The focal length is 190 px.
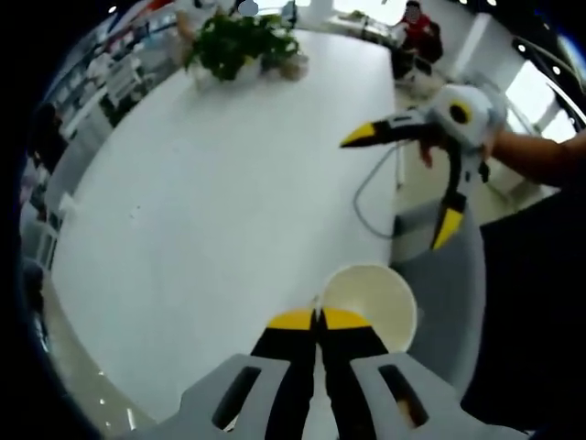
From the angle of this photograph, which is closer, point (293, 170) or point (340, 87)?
point (293, 170)

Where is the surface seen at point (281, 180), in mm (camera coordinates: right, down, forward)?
(-69, -98, 407)

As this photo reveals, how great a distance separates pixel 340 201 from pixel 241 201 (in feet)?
0.674

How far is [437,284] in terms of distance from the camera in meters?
0.310

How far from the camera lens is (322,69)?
66.0 centimetres

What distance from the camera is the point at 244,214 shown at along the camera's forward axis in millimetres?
370

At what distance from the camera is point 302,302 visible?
31.9 cm

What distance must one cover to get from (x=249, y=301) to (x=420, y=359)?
0.326m

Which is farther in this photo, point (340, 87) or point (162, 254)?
point (340, 87)

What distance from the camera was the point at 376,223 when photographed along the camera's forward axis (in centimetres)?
39.1

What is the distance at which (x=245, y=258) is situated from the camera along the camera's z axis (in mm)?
337

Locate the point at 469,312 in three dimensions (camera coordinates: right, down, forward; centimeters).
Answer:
(25.5, 14.1, 21.8)

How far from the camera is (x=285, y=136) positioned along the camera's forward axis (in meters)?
0.460

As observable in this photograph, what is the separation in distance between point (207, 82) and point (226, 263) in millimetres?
785

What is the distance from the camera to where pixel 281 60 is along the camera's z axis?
50.0 cm

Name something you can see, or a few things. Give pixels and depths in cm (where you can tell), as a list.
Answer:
- grey chair (439,284): 30.4 cm
- black cable (355,201)
- white paper cup (367,302)
- potted plant (240,40)

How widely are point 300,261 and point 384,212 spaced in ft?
0.680
